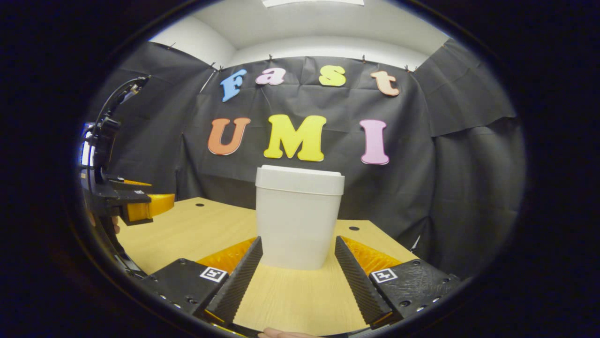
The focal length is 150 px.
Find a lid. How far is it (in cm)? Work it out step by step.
Location: (307, 181)
Edge pixels: (256, 176), (343, 184)
Apparent size = √((343 - 256)² + (184 - 176)²) = 87 px
Physical size ≈ 18.1 cm
Depth = focal length × physical size / apparent size = 150 × 18.1 / 87 = 31.2 cm
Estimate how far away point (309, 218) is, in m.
0.30
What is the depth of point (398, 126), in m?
0.74
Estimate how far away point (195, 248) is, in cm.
32.2
